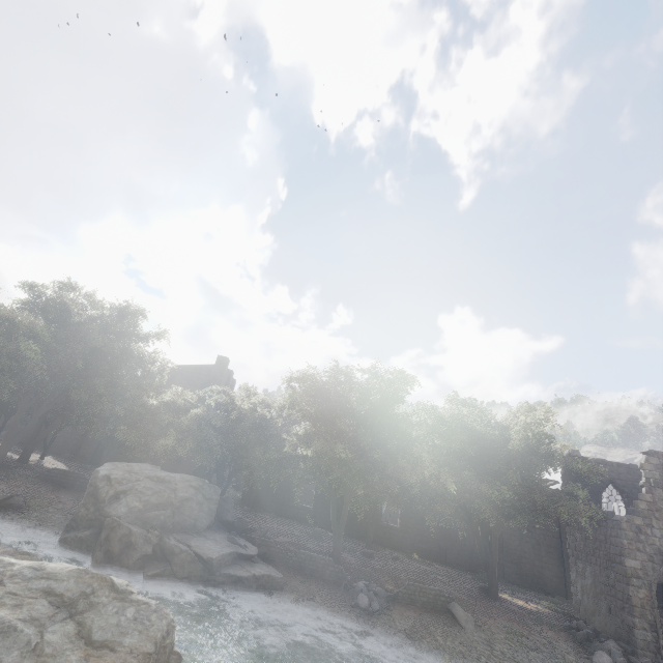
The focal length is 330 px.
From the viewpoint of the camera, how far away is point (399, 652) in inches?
517

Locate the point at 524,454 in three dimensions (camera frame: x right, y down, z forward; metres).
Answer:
(12.32, 7.83, 21.14)

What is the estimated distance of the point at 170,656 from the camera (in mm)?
6918

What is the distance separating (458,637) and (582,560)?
11671 millimetres

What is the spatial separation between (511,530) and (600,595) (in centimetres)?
1133

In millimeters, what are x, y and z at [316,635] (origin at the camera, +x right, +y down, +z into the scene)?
(-591, 11966, 13047)

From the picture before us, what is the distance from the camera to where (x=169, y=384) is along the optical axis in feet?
120

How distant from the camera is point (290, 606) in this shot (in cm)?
1434

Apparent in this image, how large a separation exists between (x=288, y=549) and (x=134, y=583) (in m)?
8.68

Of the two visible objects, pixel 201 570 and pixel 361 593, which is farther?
pixel 361 593

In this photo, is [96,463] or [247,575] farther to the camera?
[96,463]

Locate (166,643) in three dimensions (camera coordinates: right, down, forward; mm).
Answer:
(-3413, 6452, 6848)

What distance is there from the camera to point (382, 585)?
58.1 ft

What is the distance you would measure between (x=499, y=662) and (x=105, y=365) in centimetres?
2722

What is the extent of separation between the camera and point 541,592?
26547 mm

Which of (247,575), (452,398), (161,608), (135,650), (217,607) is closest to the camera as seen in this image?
(135,650)

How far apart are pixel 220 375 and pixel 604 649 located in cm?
3514

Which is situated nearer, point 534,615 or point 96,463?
point 534,615

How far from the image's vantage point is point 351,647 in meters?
12.8

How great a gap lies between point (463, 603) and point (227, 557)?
12.8 meters

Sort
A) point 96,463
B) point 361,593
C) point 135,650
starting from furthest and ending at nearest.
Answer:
point 96,463
point 361,593
point 135,650

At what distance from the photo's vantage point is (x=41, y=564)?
737 cm

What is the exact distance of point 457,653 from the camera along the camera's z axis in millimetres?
13766
